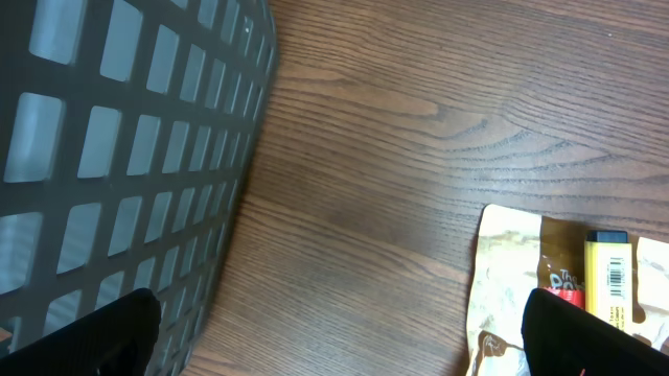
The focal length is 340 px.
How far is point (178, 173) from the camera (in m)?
0.17
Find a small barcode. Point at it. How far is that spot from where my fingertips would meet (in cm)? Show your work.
Where the fingertips would meet: at (331, 308), depth ≈ 9.5 cm
Small barcode: at (617, 262), depth ≈ 22.4 cm
Ahead = object depth - fingertip depth = 22.4 - 9.5 = 12.9 cm
Right of the fingertips ≈ 18.9 cm
Down from the fingertips ≈ 1.6 cm
Total distance = √(ahead² + right² + down²) = √(12.9² + 18.9² + 1.6²) = 22.9 cm
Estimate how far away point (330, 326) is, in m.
0.31
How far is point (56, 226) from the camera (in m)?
0.11
